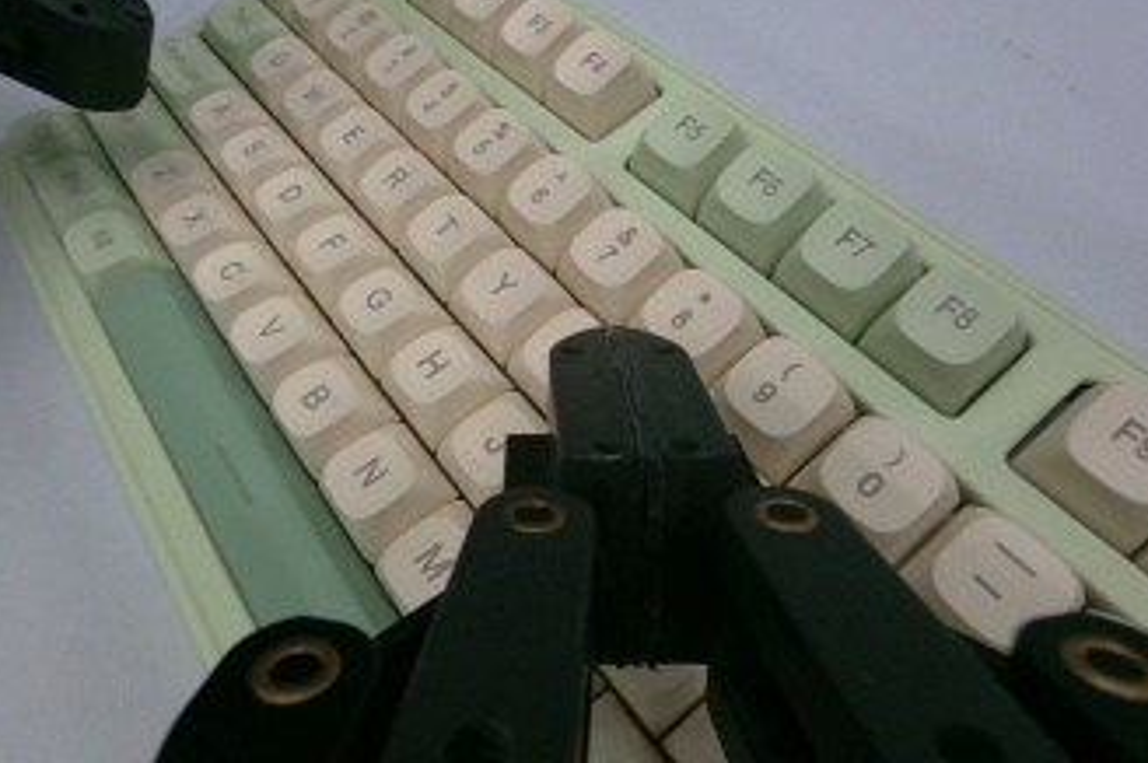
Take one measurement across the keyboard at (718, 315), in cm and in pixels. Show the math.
Physical size ≈ 21.1 cm
Endpoints: (33, 273), (1116, 340)
Apparent size = √((1116 − 33)² + (340 − 273)²) = 1085 px
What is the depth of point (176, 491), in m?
0.134
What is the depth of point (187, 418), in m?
0.137
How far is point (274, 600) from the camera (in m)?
0.117
